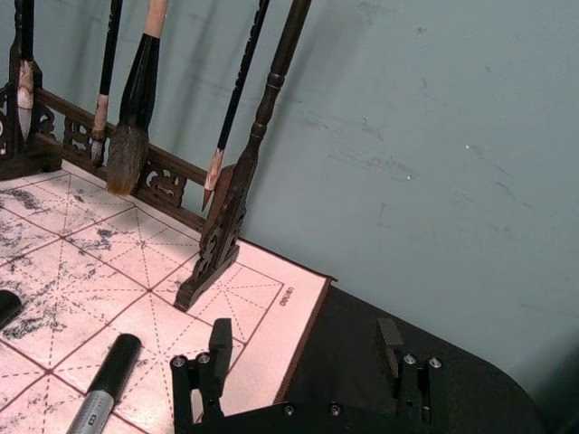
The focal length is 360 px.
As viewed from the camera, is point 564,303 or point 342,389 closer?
point 342,389

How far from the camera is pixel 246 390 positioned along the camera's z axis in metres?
0.27

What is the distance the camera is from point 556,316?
1.268 ft

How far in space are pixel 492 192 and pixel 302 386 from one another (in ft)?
0.87

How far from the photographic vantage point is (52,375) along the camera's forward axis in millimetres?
227

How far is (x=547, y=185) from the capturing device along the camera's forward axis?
0.35 metres

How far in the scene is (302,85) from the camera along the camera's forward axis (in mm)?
374

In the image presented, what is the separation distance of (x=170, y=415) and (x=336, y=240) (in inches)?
10.06

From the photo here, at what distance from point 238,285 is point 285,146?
0.16 meters

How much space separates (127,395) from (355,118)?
315 millimetres

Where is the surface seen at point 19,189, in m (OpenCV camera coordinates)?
(-0.283, -0.029, 0.373)

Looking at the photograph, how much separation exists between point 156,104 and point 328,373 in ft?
1.15

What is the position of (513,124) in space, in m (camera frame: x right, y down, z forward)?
(0.215, -0.088, 0.336)

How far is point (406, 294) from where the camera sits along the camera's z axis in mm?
423

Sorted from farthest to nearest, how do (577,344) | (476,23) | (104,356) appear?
(577,344), (476,23), (104,356)

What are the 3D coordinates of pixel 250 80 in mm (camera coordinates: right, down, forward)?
(-41, -150, 387)

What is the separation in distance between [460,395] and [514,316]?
0.12m

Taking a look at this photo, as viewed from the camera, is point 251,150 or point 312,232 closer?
point 251,150

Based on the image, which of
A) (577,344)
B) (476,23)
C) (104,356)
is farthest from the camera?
(577,344)

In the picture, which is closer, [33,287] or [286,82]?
[33,287]

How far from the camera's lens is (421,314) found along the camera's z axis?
16.78 inches

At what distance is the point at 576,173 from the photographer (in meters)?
0.34

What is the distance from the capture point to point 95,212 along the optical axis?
0.38 meters
